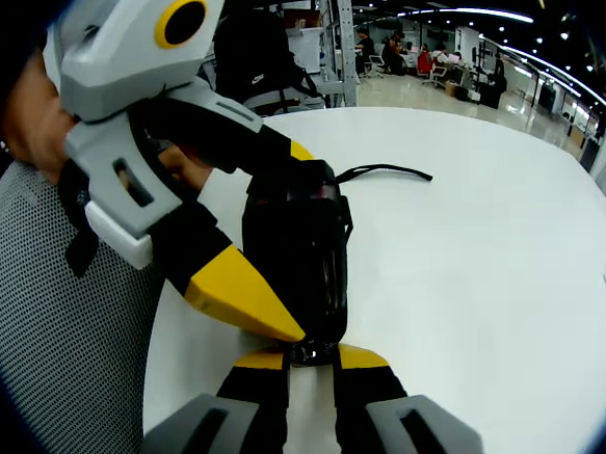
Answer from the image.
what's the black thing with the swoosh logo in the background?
It looks like a Nike backpack.
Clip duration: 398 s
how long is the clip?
The clip lasts 398 s.
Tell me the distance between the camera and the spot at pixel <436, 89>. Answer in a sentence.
The z-distance from the camera to the spot at pixel <436, 89> is 309.1 cm.
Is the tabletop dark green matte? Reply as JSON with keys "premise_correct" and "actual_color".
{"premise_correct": false, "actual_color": "white"}
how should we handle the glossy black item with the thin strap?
Grip gently, keep the strap clear
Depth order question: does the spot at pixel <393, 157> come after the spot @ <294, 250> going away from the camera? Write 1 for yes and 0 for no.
1
